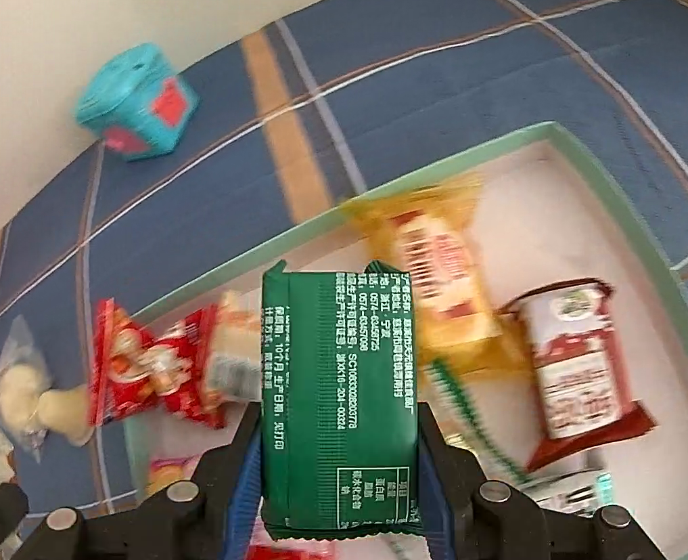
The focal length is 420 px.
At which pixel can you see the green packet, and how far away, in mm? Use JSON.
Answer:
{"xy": [339, 402], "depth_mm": 100}

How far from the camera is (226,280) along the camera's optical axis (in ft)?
0.78

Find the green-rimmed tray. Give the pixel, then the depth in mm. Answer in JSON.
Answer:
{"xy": [619, 230], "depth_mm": 181}

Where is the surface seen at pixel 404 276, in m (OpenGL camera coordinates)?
(0.016, 0.001, -0.109)

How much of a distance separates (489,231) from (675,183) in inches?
5.18

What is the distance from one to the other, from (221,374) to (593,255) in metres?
0.20

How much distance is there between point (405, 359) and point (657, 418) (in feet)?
0.50

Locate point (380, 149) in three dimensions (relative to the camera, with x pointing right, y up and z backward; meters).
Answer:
(0.024, 0.084, -0.261)

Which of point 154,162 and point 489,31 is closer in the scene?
point 489,31

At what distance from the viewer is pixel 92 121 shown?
29.1 centimetres

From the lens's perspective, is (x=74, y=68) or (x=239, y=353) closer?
(x=239, y=353)

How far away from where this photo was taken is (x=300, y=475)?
9.5 cm

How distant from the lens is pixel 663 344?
0.16 metres

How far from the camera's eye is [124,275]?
29.4 cm

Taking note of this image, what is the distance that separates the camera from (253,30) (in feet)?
1.26

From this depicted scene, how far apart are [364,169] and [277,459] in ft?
0.66

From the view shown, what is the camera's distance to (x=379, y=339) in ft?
0.34

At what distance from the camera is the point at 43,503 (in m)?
0.24

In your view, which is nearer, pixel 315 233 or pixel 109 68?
pixel 315 233
